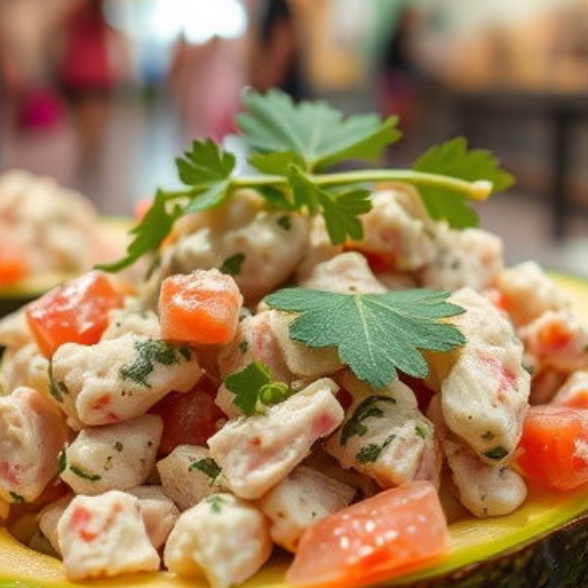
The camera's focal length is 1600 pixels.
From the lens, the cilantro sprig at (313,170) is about 10.0 inches away.
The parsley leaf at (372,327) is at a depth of 8.3 inches.
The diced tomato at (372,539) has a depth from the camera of 7.7 inches.
